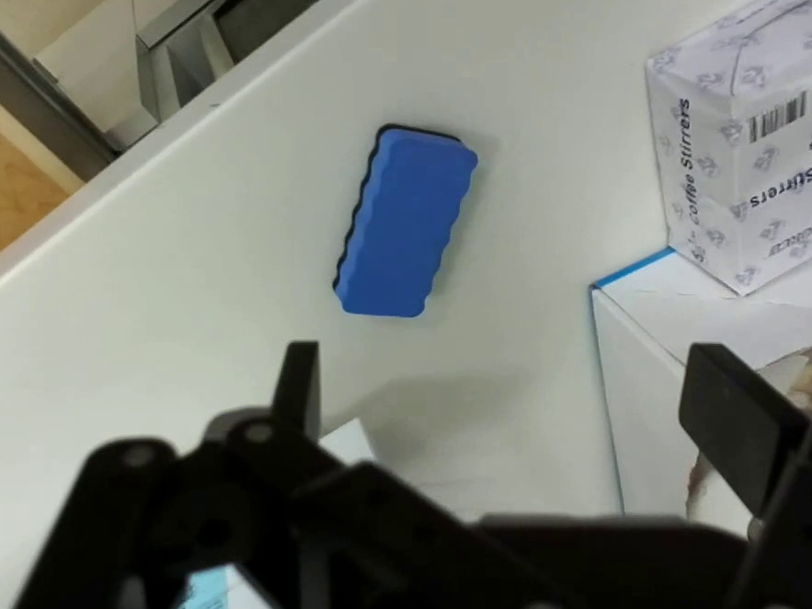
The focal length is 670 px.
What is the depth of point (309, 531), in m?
0.09
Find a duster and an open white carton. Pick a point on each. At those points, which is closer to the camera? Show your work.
Duster: pixel (410, 220), depth: about 36.1 cm
Open white carton: pixel (645, 392), depth: about 45.4 cm
Compare the depths: 36.1 < 45.4
Closer: duster
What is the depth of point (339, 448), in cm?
40.3
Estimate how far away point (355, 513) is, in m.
0.09
